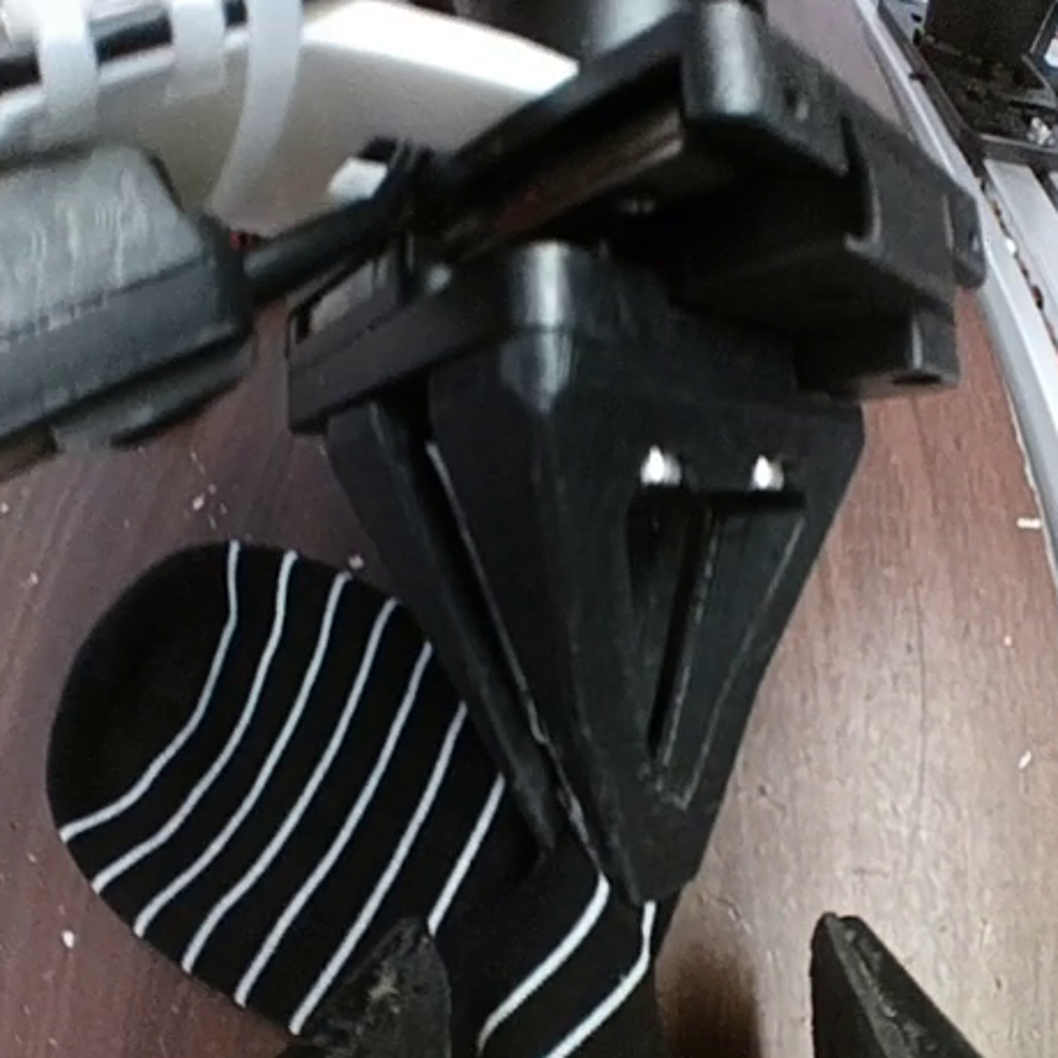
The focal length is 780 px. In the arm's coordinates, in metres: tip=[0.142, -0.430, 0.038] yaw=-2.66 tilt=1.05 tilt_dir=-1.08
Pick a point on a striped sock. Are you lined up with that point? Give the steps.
Striped sock: pixel (273, 780)
Spot straight below the gripper: (629, 962)
Gap right in the picture ≈ -0.067 m
Gap up in the picture ≈ 0.031 m
Picture right, in the arm's axes = (cos(yaw), sin(yaw)) = (cos(-2.66), sin(-2.66)) = (-0.886, -0.463)
Picture up, in the arm's axes = (-sin(yaw), cos(yaw)) = (0.463, -0.886)
Move = gap right × picture right + gap up × picture up = -0.067 × (-0.886, -0.463) + 0.031 × (0.463, -0.886) = (0.074, 0.004) m
Goal = tip + move = (0.142, -0.430) + (0.074, 0.004) = (0.216, -0.426) m
Distance to move = √(0.074² + 0.004²) = 0.074 m
Lined up (within 0.02 m)? 0.074 ≥ 0.02, so no
